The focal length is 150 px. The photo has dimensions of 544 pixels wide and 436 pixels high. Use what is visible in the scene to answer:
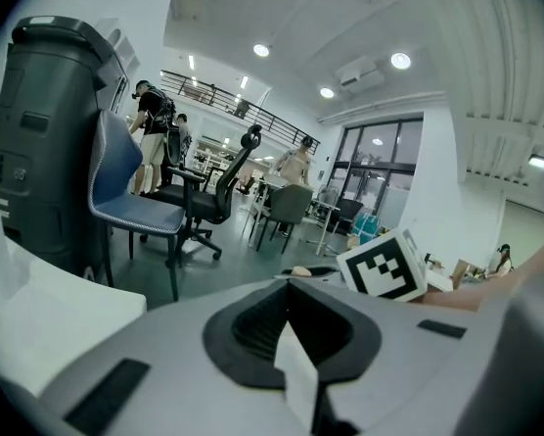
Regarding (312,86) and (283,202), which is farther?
(312,86)

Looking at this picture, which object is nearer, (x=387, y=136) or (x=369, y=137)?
(x=387, y=136)

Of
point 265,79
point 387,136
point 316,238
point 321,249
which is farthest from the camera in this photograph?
point 265,79

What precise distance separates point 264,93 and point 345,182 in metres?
4.824

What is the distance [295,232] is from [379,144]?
14.224ft

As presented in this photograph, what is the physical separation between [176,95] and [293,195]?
214.83 inches

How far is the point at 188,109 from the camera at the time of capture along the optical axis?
151.79 inches

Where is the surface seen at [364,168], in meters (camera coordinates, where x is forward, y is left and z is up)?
(4.443, -3.256, 1.749)

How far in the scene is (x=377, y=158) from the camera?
13.052 feet

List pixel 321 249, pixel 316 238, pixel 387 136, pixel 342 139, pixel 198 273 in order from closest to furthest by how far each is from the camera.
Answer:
1. pixel 198 273
2. pixel 321 249
3. pixel 316 238
4. pixel 387 136
5. pixel 342 139

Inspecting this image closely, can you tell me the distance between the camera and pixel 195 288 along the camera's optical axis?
81.4 centimetres

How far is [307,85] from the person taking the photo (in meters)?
4.484

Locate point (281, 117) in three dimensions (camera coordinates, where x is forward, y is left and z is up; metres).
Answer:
(5.245, -0.313, 4.115)

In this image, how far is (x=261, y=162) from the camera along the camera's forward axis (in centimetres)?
517.9

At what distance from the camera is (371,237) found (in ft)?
9.591

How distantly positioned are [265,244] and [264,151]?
4573mm

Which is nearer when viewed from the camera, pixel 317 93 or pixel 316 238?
pixel 316 238

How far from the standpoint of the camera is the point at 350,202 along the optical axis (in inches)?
97.32

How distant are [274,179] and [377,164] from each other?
4393 millimetres

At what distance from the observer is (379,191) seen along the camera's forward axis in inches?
155.33

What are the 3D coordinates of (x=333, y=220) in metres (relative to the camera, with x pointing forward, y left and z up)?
(2.296, -1.001, -0.057)

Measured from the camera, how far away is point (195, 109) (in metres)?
3.939

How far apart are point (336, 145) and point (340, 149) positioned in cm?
32.9
